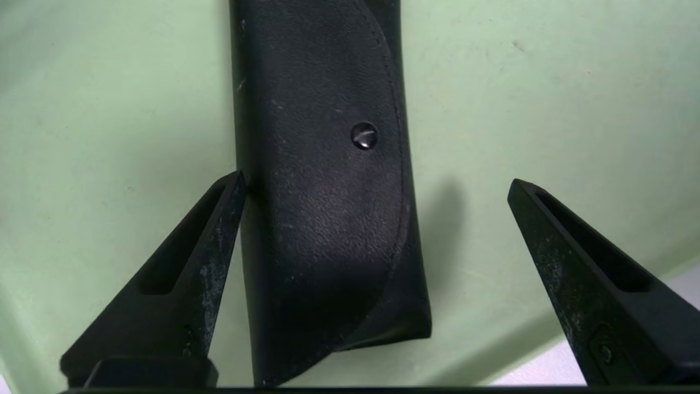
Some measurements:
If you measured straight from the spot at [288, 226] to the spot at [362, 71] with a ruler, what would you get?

62 mm

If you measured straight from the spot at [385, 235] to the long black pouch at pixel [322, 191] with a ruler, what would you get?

27 mm

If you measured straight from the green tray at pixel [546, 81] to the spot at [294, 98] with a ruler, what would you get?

114 mm

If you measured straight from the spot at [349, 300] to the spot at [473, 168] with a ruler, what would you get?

81 mm

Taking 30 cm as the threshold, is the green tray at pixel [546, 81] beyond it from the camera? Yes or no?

no

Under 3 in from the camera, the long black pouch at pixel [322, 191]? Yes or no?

no

